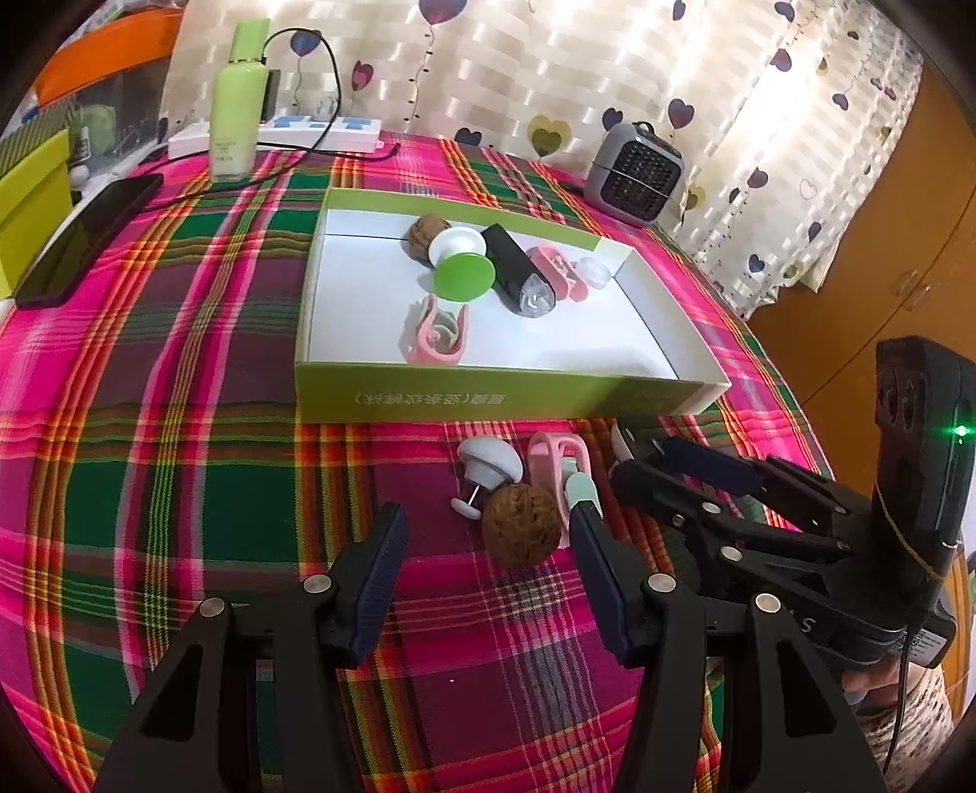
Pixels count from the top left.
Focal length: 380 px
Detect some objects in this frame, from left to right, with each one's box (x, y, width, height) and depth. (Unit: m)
1. white power strip: [168, 116, 214, 42]; 0.294 m
2. green and white box: [295, 188, 435, 235]; 0.243 m
3. pink plastic clip: [411, 295, 57, 70]; 0.168 m
4. green round pin: [434, 253, 61, 50]; 0.193 m
5. white mushroom-shaped pin: [451, 436, 72, 84]; 0.131 m
6. pink plastic clip: [527, 432, 64, 116]; 0.148 m
7. pink plastic clip: [528, 245, 61, 57]; 0.237 m
8. small black heater: [583, 122, 101, 105]; 0.373 m

